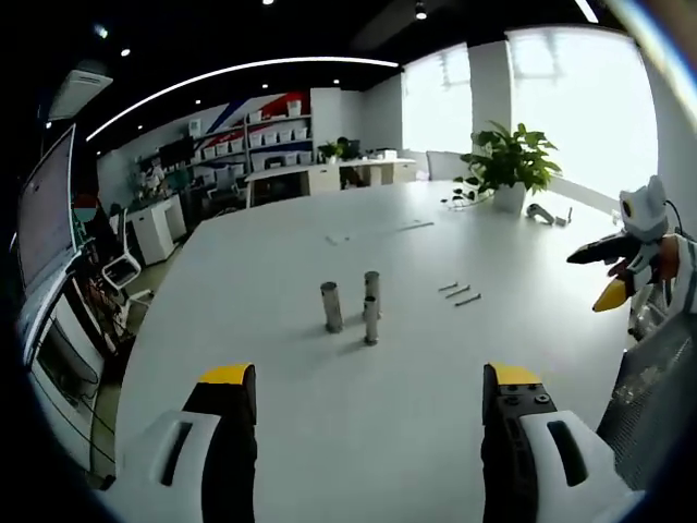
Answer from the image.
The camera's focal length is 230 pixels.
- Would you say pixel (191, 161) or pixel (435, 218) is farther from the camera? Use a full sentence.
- Of the two, pixel (191, 161) and pixel (435, 218), the farther is pixel (191, 161).
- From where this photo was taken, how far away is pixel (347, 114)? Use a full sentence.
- Pixel (347, 114) appears at a camera distance of 184.4 inches.
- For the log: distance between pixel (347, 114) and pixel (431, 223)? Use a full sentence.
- The distance from pixel (347, 114) to pixel (431, 223) is 212.4 inches.
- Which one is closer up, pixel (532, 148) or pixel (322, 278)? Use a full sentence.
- Out of pixel (532, 148) and pixel (322, 278), closest to the camera is pixel (322, 278).
